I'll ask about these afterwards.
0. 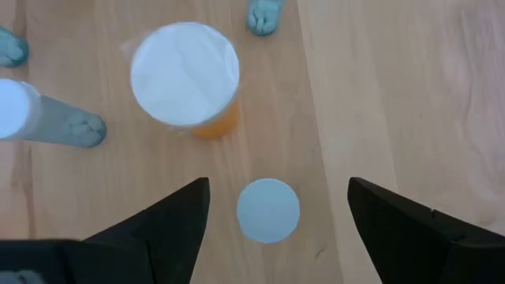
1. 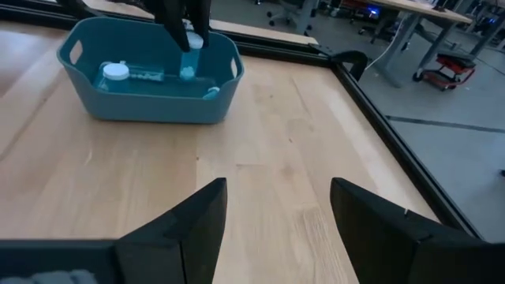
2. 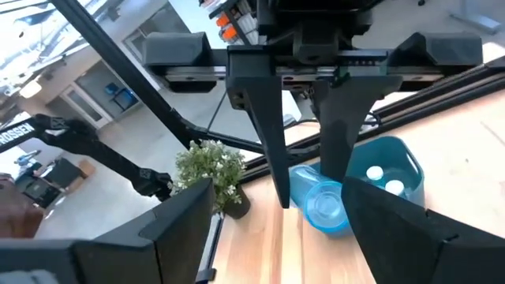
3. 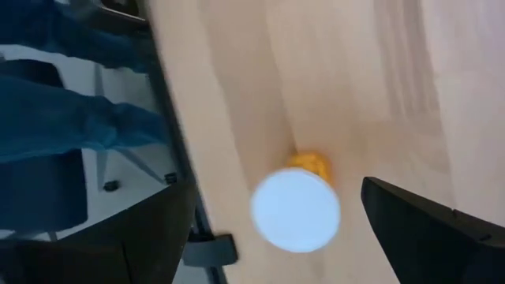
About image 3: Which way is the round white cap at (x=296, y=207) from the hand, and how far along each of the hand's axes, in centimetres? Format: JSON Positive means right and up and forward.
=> {"right_cm": 1.2, "up_cm": -2.2, "forward_cm": 1.7}
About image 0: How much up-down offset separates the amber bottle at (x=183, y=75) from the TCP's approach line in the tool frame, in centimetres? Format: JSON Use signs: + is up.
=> {"up_cm": 4.5}
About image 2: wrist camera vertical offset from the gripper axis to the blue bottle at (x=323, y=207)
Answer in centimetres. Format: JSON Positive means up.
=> {"up_cm": -1.1}
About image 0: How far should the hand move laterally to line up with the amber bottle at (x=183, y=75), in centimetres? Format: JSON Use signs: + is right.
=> {"right_cm": -3.9}
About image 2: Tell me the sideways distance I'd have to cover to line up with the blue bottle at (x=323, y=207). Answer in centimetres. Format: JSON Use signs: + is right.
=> {"right_cm": 2.1}
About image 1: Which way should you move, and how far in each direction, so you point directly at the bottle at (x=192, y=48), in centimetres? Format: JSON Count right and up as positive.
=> {"right_cm": -9.1, "up_cm": 5.5}
